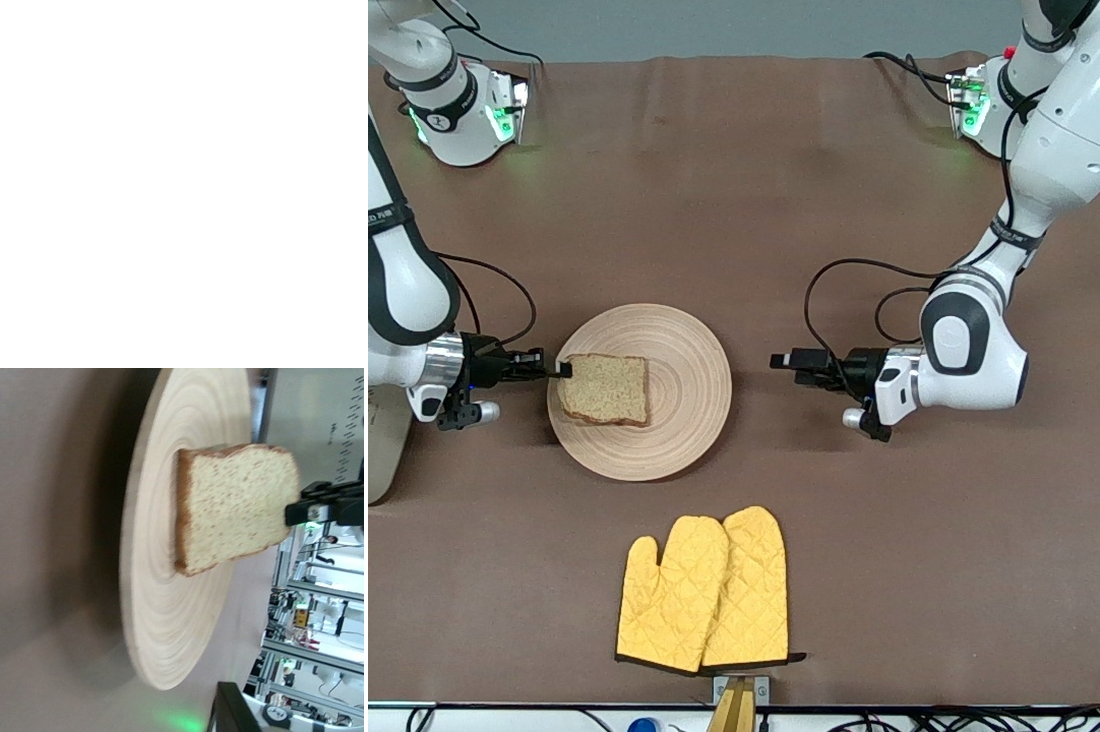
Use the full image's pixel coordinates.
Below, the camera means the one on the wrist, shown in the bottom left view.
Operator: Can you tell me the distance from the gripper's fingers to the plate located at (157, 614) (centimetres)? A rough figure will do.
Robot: 18
